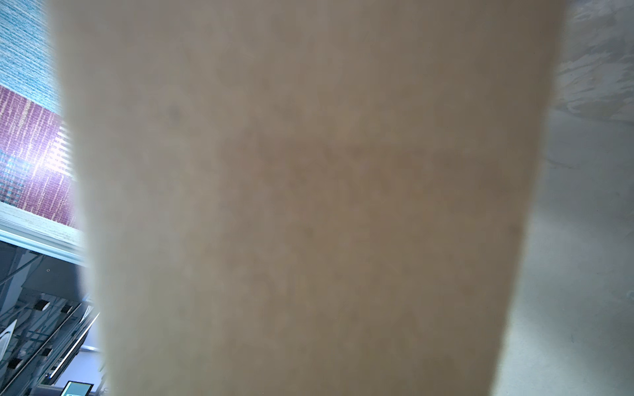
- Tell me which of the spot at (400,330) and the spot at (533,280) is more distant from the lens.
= spot at (533,280)
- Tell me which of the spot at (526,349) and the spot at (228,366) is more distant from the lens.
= spot at (526,349)
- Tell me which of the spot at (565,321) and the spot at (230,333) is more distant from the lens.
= spot at (565,321)
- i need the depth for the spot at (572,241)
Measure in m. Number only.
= 0.232
